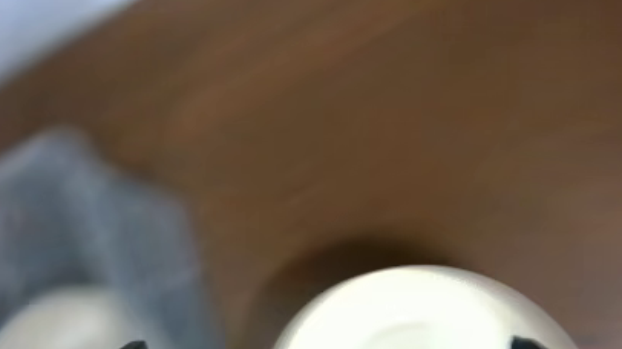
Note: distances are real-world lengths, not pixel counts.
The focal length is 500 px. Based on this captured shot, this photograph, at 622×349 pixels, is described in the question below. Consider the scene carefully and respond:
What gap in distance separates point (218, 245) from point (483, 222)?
212 mm

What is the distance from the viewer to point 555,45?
37.1 centimetres

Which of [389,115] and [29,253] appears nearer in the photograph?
[389,115]

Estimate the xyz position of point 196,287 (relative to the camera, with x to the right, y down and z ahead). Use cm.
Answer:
(-9.5, 9.4, 41.3)

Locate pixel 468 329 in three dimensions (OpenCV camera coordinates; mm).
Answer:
(113, 112, 354)

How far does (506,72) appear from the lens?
378 millimetres

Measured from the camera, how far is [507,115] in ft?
1.22

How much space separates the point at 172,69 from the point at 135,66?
0.04 m

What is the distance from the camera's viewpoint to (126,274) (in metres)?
0.43

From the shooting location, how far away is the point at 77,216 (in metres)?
0.45

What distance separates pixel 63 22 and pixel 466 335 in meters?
0.44

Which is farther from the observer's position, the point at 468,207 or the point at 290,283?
the point at 290,283

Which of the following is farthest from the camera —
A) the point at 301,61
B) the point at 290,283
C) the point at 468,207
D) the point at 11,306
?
the point at 11,306

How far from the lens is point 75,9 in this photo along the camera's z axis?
462mm

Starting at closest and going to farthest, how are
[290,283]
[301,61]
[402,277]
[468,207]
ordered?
[402,277], [468,207], [290,283], [301,61]

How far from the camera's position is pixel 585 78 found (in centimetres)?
36.2

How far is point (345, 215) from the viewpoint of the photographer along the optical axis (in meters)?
0.39

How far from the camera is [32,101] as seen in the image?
0.49 m

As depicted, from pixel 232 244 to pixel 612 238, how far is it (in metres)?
0.28

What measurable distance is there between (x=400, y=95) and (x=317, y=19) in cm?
10.0

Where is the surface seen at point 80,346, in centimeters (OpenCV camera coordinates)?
(-19.8, 14.8, 42.4)

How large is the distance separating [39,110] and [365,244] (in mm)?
343

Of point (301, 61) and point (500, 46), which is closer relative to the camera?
point (500, 46)
